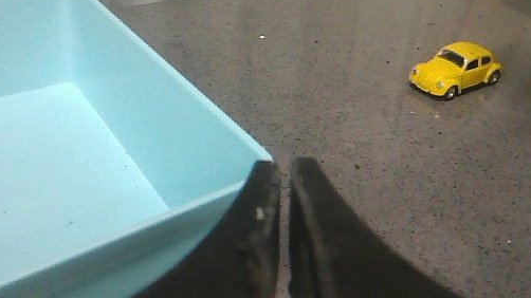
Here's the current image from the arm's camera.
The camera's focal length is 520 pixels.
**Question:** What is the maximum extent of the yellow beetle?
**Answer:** 0.090 m

